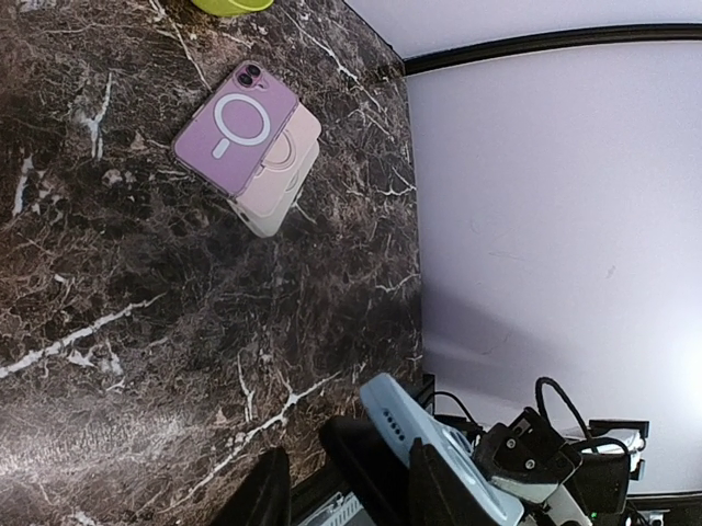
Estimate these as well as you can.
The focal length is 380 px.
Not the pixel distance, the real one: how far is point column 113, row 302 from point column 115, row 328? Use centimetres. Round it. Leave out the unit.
2
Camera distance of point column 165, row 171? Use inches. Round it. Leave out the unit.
11
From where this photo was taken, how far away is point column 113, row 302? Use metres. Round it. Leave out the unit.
0.23
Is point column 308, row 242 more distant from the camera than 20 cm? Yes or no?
yes
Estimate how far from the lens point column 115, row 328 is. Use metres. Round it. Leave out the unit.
0.23
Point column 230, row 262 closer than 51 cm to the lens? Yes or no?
yes
